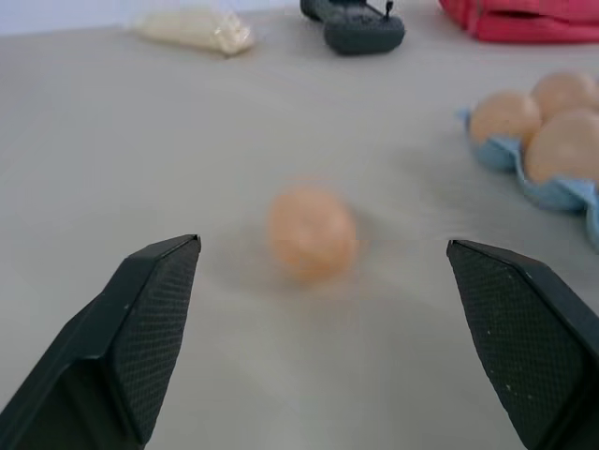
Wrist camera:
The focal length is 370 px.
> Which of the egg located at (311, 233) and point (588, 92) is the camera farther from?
Point (588, 92).
